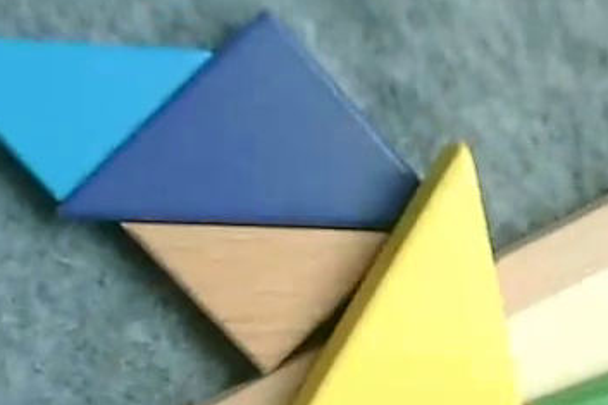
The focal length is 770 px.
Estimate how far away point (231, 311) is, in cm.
12.7
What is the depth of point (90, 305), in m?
0.13
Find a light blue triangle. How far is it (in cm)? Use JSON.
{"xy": [62, 104], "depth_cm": 12.2}
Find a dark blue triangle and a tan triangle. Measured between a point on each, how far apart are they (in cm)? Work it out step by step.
Dark blue triangle: at (260, 143), depth ~ 12.5 cm
Tan triangle: at (269, 285), depth ~ 12.8 cm
Difference across the image ~ 2.3 cm
Depth difference = 12.8 - 12.5 = 0.3 cm
Distance = sqrt(difference across the image**2 + depth difference**2) = sqrt(2.3**2 + 0.3**2) = 2.3 cm
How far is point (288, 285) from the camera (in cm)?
12.8
